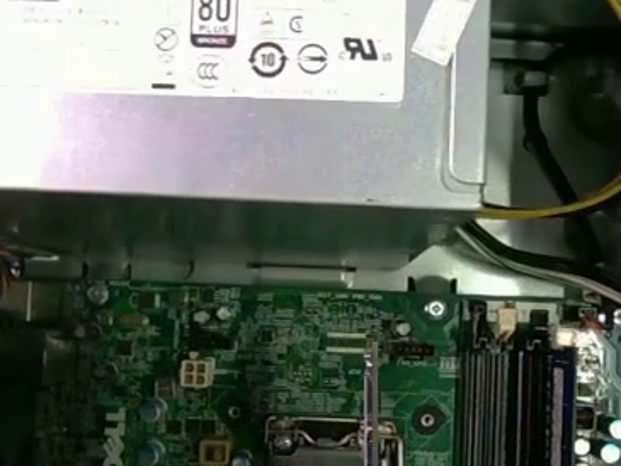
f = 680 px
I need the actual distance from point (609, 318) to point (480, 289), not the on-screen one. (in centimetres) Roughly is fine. 5
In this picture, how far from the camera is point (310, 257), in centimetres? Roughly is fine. 24
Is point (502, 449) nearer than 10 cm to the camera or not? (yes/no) no
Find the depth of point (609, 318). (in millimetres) 256
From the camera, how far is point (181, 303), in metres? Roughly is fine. 0.26
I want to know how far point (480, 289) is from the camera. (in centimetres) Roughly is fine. 27
